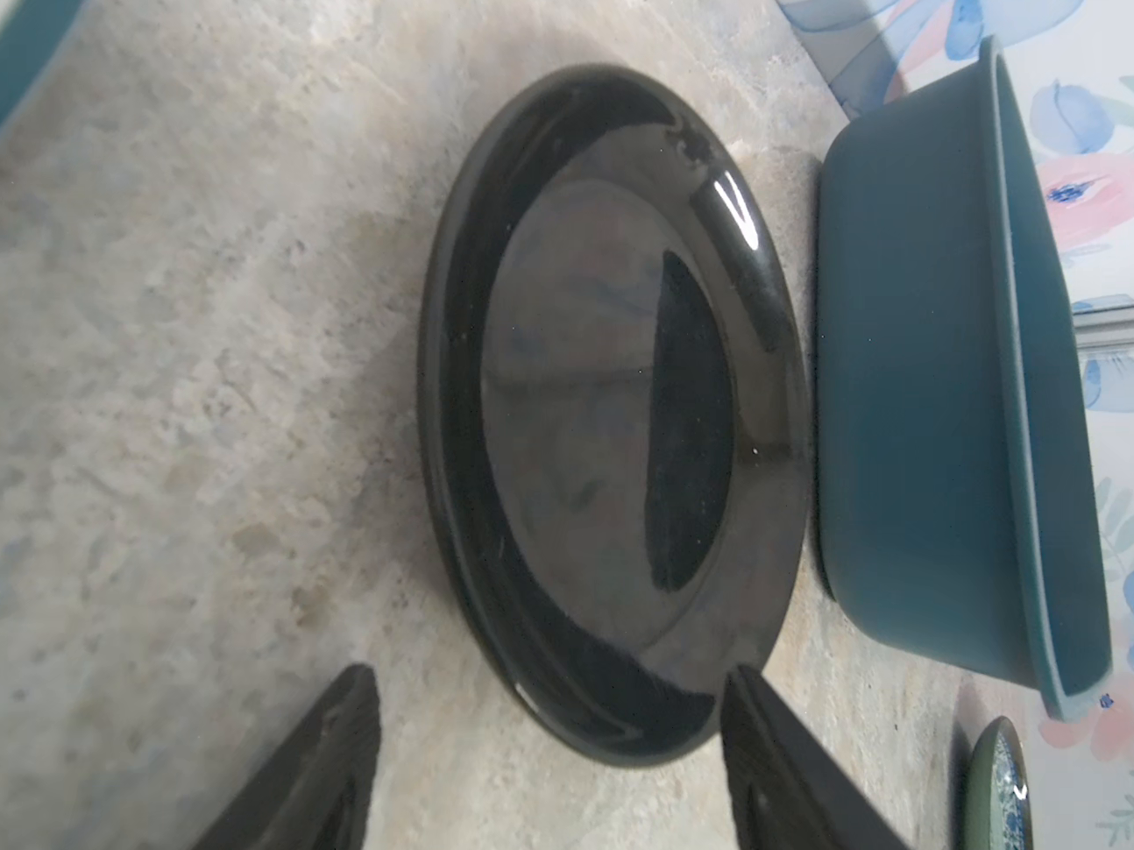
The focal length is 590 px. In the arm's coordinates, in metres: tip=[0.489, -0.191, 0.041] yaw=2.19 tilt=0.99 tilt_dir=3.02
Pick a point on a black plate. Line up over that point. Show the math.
Black plate: pixel (613, 412)
Spot straight below the gripper: (466, 657)
Error right in the image ≈ 0.039 m
Error up in the image ≈ 0.046 m
Image right, in the arm's axes = (cos(yaw), sin(yaw)) = (cos(2.19), sin(2.19)) = (-0.580, 0.814)
Image up, in the arm's axes = (-sin(yaw), cos(yaw)) = (-0.814, -0.580)
Move = error right × image right + error up × image up = 0.039 × (-0.580, 0.814) + 0.046 × (-0.814, -0.580) = (-0.060, 0.005) m
Goal = tip + move = (0.489, -0.191) + (-0.060, 0.005) = (0.429, -0.186) m
Distance to move = √((-0.060)² + 0.005²) = 0.060 m
Lined up already (within 0.02 m)? 0.060 ≥ 0.02, so no
